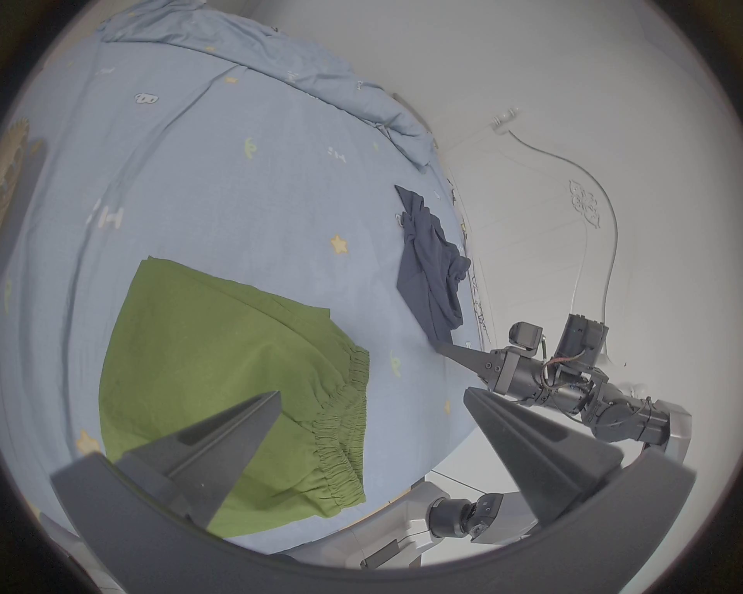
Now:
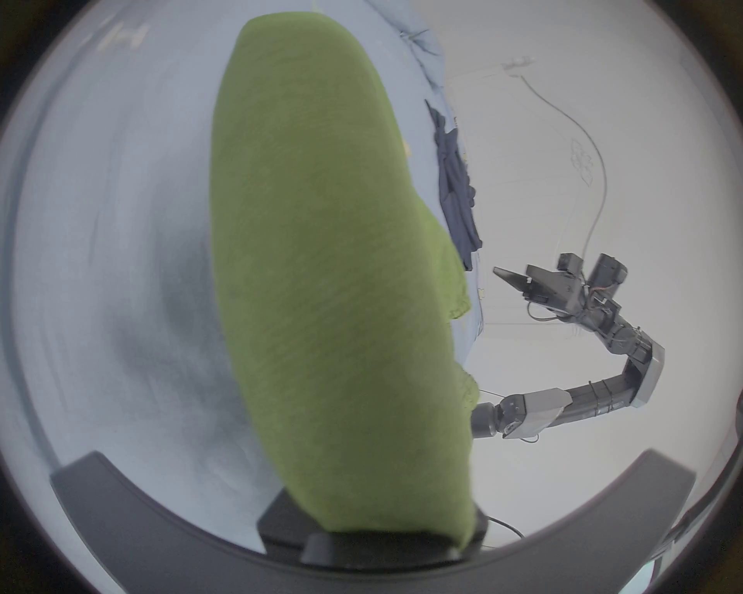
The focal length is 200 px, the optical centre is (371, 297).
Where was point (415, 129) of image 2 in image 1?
[363, 223]
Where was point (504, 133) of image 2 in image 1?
[501, 194]
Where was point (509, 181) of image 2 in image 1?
[511, 243]
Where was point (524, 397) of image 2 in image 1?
[502, 497]
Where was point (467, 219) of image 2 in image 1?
[441, 297]
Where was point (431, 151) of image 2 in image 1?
[395, 235]
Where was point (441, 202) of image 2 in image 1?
[400, 287]
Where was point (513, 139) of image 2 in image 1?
[510, 198]
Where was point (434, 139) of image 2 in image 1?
[399, 222]
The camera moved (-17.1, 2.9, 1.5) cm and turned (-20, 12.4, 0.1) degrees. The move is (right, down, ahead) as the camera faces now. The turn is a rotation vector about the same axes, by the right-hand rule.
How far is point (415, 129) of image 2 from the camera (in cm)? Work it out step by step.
Same point in image 1: (363, 223)
Lens distortion: too large to triangulate
Estimated depth ~ 28.8 cm
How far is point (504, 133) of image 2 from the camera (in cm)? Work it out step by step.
Same point in image 1: (501, 194)
Lens distortion: too large to triangulate
Estimated depth ~ 64.5 cm
